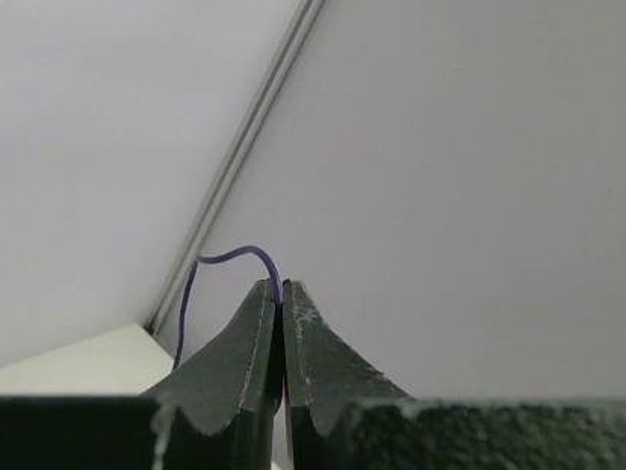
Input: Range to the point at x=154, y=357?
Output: 111.1 centimetres
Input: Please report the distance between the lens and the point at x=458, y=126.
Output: 86.5 centimetres
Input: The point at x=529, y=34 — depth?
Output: 80.1 centimetres
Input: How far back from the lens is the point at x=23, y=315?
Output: 88.3 centimetres
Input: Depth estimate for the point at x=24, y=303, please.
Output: 86.9 centimetres
